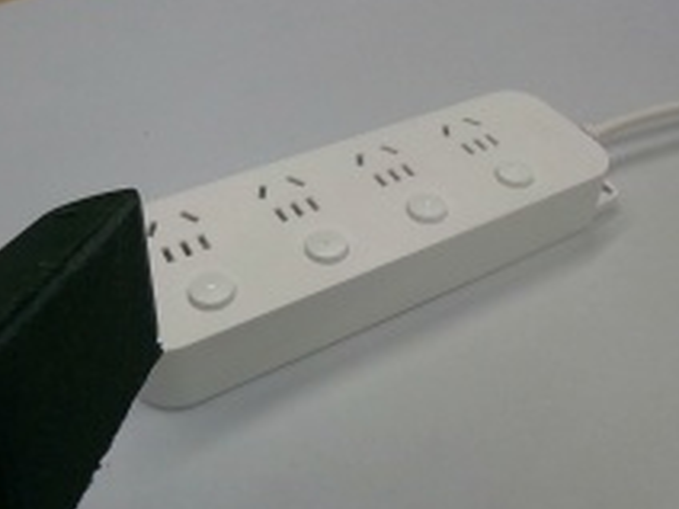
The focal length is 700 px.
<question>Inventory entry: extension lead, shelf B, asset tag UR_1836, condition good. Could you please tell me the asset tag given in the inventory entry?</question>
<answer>The asset tag is UR_1836.</answer>
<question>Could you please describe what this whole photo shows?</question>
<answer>A white power strip with four sets of socket holes and four round buttons lies on a plain, pale grey surface. A white cable leads off to the right, and a dark, blocky shape, probably part of the gripper, covers the lower left side.</answer>
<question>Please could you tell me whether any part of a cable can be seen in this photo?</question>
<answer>Yes, part of a white cable can be seen at the right.</answer>
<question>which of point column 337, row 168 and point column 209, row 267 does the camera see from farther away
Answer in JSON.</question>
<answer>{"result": "point column 337, row 168"}</answer>
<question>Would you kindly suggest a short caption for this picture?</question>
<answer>White power strip on a pale surface</answer>
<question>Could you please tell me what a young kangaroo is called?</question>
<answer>A young kangaroo is called a joey.</answer>
